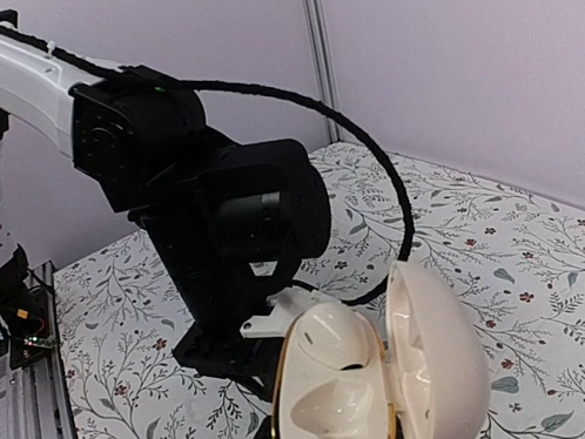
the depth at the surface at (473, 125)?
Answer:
about 25.3 in
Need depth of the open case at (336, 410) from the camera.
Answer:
about 2.8 in
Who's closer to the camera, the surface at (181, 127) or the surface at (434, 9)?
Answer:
the surface at (181, 127)
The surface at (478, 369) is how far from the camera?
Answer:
about 2.4 in
